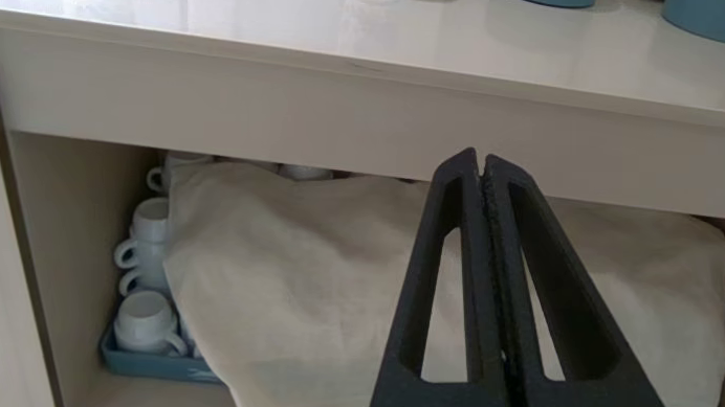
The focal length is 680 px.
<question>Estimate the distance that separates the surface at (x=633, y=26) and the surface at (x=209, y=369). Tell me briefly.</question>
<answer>roughly 62.8 cm</answer>
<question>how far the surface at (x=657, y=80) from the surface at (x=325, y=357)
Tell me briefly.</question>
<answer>Around 48.4 cm, point to point.</answer>
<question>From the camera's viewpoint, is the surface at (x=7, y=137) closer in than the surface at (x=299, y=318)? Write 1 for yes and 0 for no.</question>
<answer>1</answer>
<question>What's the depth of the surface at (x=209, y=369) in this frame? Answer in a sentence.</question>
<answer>It's roughly 86.0 cm from the lens.</answer>
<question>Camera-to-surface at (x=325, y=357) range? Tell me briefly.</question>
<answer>82.5 cm from the camera.</answer>
